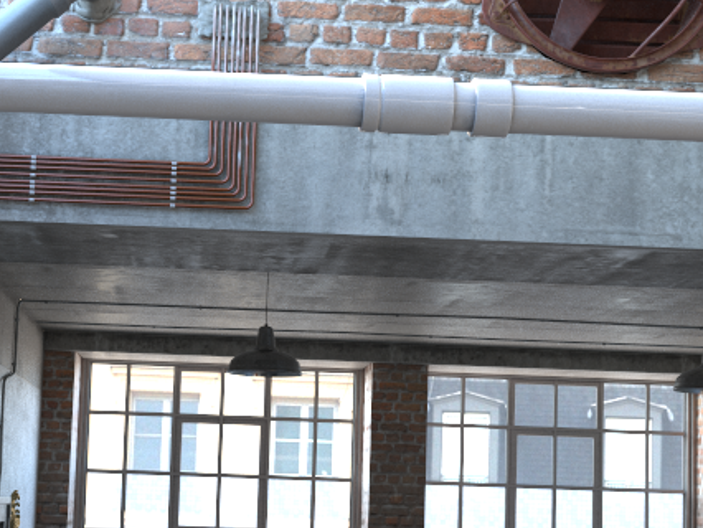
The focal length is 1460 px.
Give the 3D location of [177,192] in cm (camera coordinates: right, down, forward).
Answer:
(-71, -29, 597)

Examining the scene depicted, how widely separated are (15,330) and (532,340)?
15.8 feet

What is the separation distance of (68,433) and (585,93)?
1172cm

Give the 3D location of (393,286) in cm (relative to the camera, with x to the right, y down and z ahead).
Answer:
(30, 16, 1064)

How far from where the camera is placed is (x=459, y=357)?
47.2 ft

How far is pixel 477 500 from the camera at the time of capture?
1507 cm

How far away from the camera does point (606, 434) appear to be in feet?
50.2

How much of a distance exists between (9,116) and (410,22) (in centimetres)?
174

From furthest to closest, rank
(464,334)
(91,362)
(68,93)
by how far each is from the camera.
(91,362), (464,334), (68,93)

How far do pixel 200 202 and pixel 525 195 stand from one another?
4.42 feet

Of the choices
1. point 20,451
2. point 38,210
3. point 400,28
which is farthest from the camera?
point 20,451

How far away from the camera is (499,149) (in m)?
6.17

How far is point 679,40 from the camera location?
638 cm

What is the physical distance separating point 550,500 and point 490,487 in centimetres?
63

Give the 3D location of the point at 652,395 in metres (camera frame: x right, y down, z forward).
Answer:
(3.12, 1.37, 15.42)

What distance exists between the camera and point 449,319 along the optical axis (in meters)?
12.4

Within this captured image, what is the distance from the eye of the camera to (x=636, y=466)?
50.2 ft

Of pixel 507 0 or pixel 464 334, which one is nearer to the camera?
pixel 507 0

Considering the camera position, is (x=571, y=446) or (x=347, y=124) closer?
(x=347, y=124)

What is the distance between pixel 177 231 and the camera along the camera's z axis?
6080mm

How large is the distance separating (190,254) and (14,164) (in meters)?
1.02

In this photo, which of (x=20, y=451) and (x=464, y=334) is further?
(x=464, y=334)

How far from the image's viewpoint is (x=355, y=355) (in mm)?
14300
